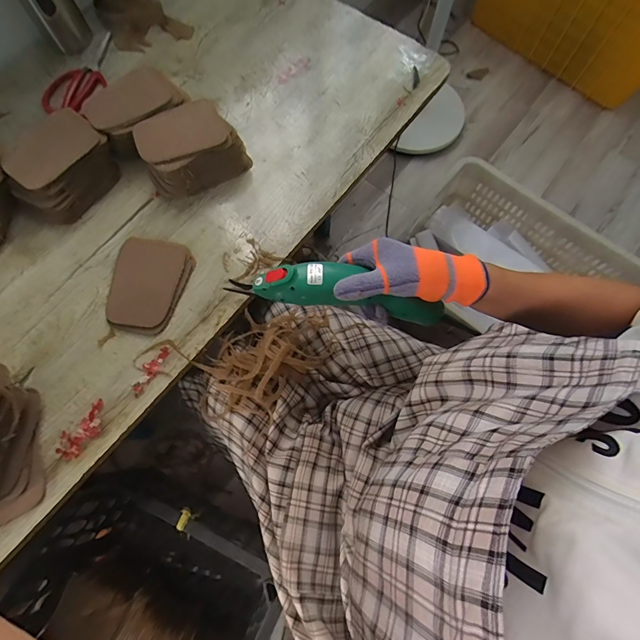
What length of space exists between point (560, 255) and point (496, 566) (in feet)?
2.986

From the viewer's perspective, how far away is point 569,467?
0.659 feet

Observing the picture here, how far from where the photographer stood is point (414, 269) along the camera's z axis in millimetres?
354

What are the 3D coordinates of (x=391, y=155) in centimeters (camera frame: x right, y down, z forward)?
(23.2, -53.7, 118.8)

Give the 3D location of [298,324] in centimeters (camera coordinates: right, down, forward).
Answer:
(-2.9, 0.6, 49.2)

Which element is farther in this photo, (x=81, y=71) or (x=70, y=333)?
(x=81, y=71)

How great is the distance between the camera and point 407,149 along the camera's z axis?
45.78 inches

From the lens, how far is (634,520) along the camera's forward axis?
0.552ft

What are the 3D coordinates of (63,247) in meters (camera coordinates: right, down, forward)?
(-0.365, -0.103, 0.518)

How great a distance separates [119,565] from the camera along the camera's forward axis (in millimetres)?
655

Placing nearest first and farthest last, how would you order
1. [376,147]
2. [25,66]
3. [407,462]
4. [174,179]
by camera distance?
1. [407,462]
2. [174,179]
3. [376,147]
4. [25,66]

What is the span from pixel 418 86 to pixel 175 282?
0.512m

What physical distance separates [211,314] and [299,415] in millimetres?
176

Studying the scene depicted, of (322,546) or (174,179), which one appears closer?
(322,546)

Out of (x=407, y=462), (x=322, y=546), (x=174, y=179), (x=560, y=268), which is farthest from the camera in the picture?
(x=560, y=268)

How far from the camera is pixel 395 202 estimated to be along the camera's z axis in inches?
46.09

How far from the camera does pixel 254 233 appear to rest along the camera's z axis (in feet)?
1.708

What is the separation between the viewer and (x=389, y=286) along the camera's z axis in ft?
1.170

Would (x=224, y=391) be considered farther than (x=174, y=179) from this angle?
No

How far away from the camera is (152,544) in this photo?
720 millimetres

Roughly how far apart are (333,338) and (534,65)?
53.01 inches

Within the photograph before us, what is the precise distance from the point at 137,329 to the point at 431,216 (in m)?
0.776

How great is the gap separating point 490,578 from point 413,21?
1886mm
